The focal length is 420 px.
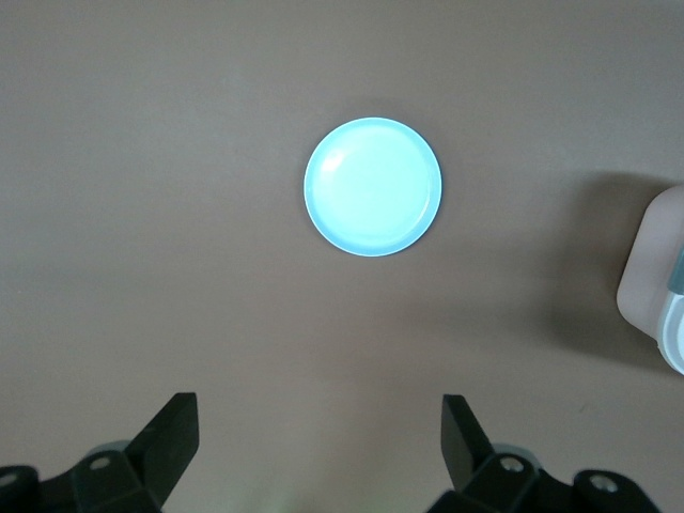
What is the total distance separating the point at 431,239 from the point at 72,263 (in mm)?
541

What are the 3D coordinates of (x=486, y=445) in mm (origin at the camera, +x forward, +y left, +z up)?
(117, -40, -52)

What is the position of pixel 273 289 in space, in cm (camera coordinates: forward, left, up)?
(61.1, 10.7, -4.1)

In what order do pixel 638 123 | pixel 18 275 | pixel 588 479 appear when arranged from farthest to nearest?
pixel 18 275 > pixel 638 123 > pixel 588 479

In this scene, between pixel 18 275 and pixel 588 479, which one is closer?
pixel 588 479

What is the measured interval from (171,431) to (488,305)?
1.741 feet

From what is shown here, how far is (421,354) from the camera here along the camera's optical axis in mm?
611

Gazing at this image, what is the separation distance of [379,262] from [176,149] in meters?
0.33

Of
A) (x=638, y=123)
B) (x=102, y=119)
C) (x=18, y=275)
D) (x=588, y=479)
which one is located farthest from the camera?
(x=18, y=275)

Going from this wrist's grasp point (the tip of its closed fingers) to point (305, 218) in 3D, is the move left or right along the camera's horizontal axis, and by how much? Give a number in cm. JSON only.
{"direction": "left", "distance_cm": 4.7}

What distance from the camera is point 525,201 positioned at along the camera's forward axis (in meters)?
0.56

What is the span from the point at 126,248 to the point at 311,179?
0.30m

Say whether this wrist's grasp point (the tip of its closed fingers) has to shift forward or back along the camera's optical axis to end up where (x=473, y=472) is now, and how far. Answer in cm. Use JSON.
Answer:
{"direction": "back", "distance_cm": 5.0}

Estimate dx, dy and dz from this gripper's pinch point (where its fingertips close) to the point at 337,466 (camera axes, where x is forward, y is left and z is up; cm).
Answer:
(48.8, 0.3, -26.3)

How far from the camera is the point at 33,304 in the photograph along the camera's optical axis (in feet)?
2.11

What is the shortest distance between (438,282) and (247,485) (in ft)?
1.48

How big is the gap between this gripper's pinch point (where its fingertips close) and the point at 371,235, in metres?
0.43

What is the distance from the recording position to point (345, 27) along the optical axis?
1.783ft

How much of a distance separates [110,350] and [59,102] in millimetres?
375

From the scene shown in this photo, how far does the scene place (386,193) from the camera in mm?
571

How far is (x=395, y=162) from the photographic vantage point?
562 mm

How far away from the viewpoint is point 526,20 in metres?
0.53

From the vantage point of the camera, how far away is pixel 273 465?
66.0 cm

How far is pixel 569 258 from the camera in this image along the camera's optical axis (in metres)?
0.57

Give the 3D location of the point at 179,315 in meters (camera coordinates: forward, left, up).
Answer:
(0.629, 0.253, -0.083)

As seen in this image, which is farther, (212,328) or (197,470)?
(197,470)

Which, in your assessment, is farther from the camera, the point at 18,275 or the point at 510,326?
the point at 18,275
